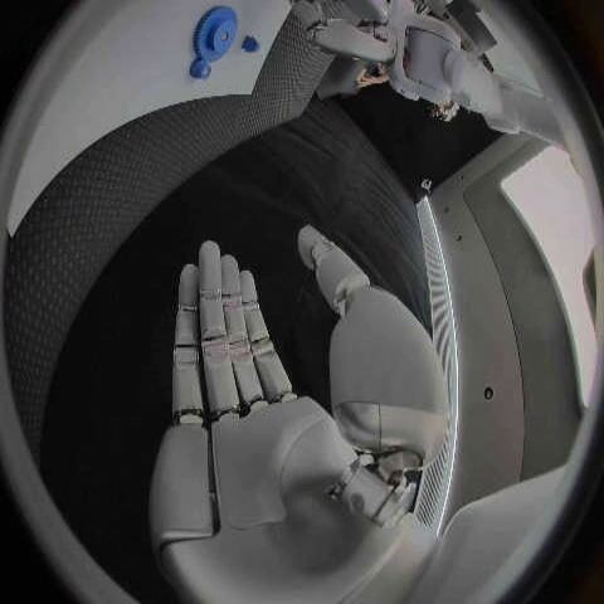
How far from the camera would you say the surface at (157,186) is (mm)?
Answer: ~185 mm
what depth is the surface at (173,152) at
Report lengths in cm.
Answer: ~17.3 cm
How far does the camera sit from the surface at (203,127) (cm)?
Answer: ~19.6 cm
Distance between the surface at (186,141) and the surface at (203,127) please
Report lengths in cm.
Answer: ~3.6 cm
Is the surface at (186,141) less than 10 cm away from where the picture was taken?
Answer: no
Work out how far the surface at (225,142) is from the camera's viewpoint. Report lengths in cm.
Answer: ~28.2 cm
